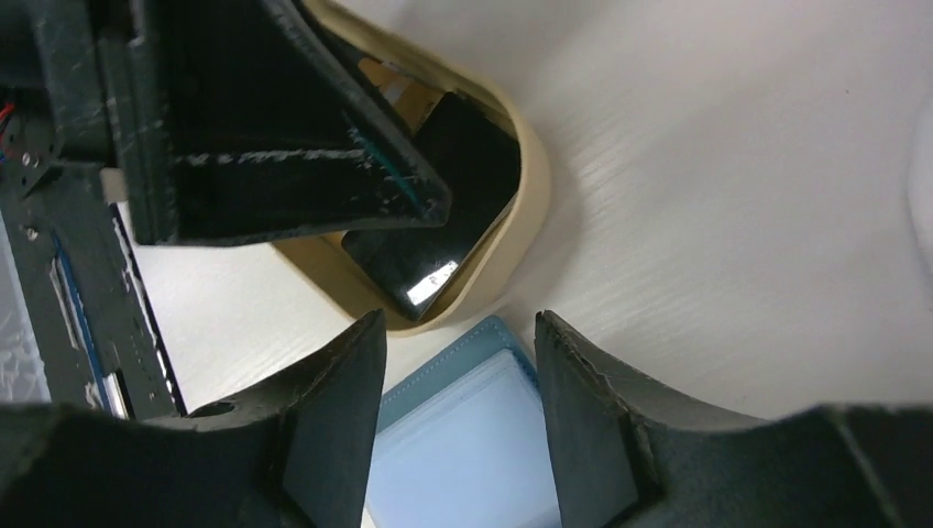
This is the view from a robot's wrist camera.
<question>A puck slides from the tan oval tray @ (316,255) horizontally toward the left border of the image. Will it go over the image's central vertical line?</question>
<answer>No</answer>
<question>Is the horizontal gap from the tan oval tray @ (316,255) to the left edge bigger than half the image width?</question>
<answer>No</answer>
